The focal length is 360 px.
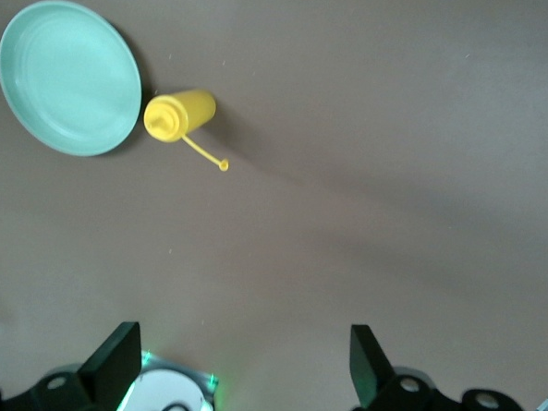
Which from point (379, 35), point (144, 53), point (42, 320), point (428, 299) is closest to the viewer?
point (379, 35)

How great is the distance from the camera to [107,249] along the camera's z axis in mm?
606

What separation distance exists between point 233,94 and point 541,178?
1.485 ft

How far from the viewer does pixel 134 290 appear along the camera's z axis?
634 millimetres

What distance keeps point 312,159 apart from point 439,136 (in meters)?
0.18

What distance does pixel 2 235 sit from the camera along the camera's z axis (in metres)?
0.61

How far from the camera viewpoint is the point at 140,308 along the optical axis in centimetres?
64.9

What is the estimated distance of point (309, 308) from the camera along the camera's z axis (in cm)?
61.9

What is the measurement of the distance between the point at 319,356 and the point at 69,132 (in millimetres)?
561

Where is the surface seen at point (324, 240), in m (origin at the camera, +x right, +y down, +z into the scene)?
(0.080, 0.055, 0.568)

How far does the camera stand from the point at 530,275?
0.56 meters

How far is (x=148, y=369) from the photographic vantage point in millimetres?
702

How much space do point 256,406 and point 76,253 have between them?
0.46 meters

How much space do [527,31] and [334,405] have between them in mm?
693

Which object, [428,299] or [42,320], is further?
[42,320]

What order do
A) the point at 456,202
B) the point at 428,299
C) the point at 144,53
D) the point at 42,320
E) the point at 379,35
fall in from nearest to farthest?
1. the point at 379,35
2. the point at 144,53
3. the point at 456,202
4. the point at 428,299
5. the point at 42,320

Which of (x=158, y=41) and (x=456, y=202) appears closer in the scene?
(x=158, y=41)

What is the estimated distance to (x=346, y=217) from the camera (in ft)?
1.81

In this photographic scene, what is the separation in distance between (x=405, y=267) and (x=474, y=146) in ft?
0.69

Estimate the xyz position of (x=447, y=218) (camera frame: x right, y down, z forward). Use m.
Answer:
(0.262, 0.020, 0.539)

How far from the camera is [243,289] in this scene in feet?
2.02

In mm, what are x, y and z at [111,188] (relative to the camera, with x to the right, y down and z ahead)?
(-258, -26, 563)
